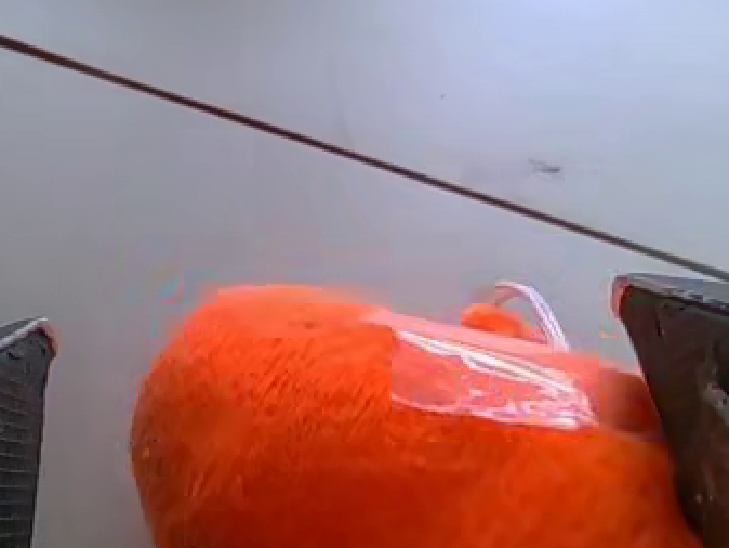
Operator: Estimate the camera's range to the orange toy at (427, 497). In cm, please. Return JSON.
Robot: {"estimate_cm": 9.1}
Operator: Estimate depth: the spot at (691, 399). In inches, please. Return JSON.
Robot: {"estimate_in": 3.5}
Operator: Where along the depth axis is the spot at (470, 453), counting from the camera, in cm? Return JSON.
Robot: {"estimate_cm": 9.3}
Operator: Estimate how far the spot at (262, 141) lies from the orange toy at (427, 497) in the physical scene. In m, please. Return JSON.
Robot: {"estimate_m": 0.103}
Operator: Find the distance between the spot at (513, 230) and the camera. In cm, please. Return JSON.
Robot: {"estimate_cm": 17.9}
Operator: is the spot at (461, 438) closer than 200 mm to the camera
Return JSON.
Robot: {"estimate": true}
